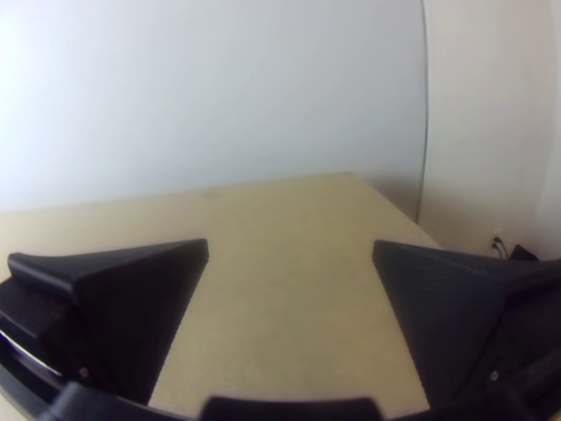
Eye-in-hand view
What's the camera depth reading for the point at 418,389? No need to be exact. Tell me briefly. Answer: Its depth is about 15 centimeters.
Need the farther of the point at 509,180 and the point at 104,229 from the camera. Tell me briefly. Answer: That would be the point at 509,180.
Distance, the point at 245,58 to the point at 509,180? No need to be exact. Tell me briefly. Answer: It's about 113 centimeters.
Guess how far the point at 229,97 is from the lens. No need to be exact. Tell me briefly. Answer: It's about 59 centimeters away.
